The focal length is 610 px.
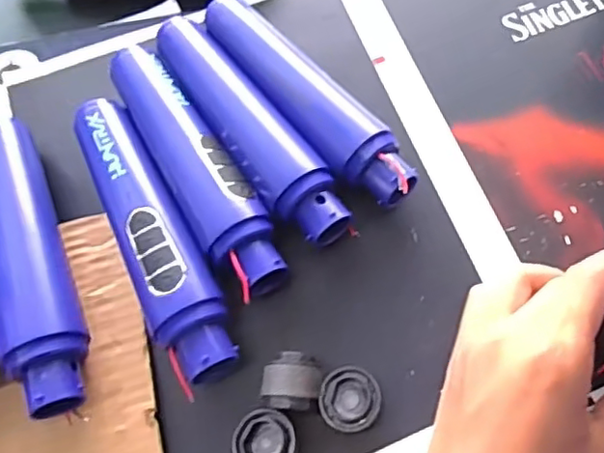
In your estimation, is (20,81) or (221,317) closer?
(221,317)

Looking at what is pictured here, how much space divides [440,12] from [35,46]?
27.5 centimetres

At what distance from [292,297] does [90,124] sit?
0.152 metres

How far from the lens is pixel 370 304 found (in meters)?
0.347

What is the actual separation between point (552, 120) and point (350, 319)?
171 mm

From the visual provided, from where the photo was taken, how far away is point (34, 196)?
36.4cm

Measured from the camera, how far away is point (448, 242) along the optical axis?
345 millimetres

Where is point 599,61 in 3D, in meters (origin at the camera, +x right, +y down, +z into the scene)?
(0.191, -0.106, 0.366)

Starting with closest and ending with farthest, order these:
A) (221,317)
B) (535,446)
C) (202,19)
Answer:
1. (535,446)
2. (221,317)
3. (202,19)

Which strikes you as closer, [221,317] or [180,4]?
[221,317]

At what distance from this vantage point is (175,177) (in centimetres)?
34.9

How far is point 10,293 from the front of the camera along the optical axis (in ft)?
1.083

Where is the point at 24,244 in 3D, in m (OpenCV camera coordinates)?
(-0.146, 0.008, 0.348)

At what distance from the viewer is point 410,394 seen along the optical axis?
0.324m

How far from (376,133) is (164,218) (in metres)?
0.122

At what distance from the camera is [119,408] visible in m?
0.331

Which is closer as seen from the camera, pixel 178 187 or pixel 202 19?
pixel 178 187

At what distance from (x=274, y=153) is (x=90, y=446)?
0.570ft

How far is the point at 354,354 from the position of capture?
335 mm

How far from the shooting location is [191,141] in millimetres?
355

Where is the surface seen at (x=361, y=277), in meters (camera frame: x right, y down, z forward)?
(0.035, 0.029, 0.355)

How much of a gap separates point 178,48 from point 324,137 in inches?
4.49

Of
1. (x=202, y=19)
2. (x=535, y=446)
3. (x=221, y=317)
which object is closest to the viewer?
(x=535, y=446)
